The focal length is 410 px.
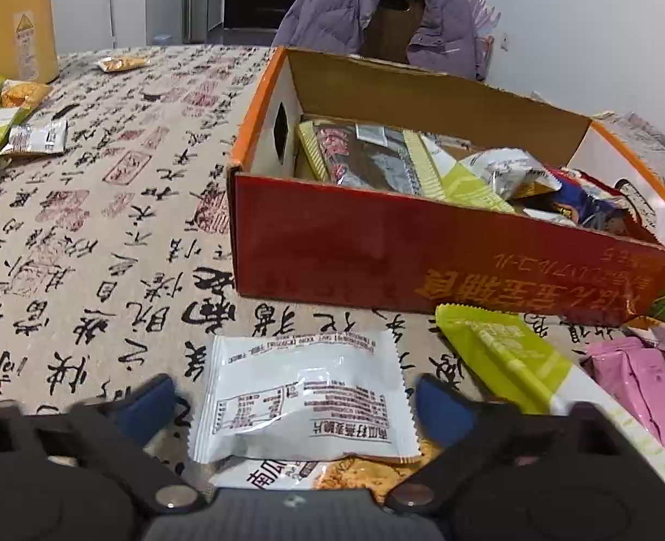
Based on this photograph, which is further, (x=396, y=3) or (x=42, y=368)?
(x=396, y=3)

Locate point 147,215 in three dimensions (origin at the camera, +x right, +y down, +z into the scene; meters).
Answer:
(-0.114, -0.035, 0.233)

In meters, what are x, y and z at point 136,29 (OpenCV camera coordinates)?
(-1.233, -1.593, 2.078)

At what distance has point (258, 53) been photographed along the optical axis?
54.5 centimetres

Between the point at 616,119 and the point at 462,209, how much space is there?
862 mm

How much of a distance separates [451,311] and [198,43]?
393.2cm

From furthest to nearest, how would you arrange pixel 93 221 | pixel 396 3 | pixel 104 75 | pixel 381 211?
pixel 396 3 > pixel 104 75 > pixel 93 221 > pixel 381 211

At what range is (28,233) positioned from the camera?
8.08 inches

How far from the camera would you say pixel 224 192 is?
0.852ft

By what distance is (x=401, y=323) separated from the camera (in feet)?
0.660

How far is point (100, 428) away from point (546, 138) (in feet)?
1.430

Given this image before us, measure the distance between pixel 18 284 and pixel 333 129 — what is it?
0.223 meters

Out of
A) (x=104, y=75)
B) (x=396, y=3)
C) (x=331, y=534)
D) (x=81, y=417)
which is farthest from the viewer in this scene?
(x=396, y=3)

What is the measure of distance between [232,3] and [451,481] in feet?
16.063

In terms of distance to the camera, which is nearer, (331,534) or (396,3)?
(331,534)

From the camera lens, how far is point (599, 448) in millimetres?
74

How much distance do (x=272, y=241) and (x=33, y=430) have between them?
0.122m

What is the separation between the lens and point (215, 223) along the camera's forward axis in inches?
9.29

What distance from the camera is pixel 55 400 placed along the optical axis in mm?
137

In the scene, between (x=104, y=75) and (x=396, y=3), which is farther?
(x=396, y=3)

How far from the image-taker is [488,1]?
1.719m

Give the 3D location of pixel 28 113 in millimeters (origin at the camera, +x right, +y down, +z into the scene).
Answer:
(-329, -178, 329)

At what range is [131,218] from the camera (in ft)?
0.751
